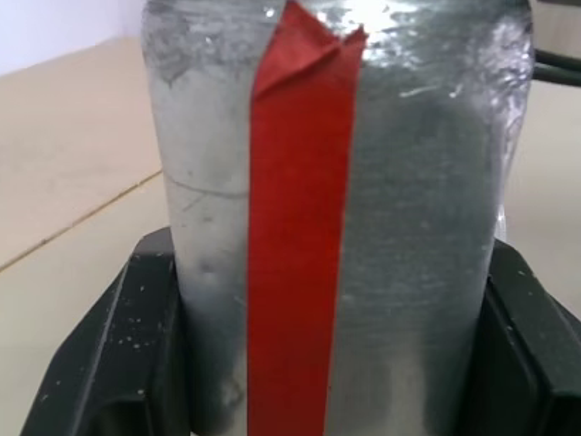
Prompt: depth of the point at 348,372
In inches, please.
Response: About 2.6 inches from the camera.

Prompt: What is the distance between the camera and the point at 107,358 (inches)?
Response: It's roughly 2.4 inches from the lens.

Prompt: Estimate the camera's range to the point at 185,421. In inches, please.
Response: The depth is 2.9 inches.

Prompt: What's the distance to the point at 169,24 from the camera position (inches)?
Response: Around 2.3 inches.

Prompt: camera to the point at 320,50 distance pls
In inches, please.
Response: It's about 2.2 inches away.

Prompt: Compute the depth of the point at 486,344 in camera coordinates. In inches, please.
Response: The point at 486,344 sits about 2.8 inches away.

